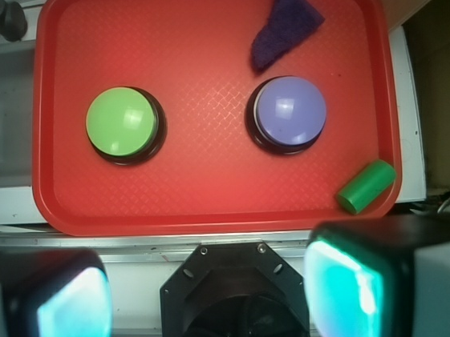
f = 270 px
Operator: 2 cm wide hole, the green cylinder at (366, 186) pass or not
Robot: No.
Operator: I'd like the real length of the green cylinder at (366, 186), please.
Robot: ~6.8 cm.
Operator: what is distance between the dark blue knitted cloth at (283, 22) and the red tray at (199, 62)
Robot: ~10.4 cm.
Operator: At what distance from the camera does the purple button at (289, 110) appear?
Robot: ~26.4 cm.
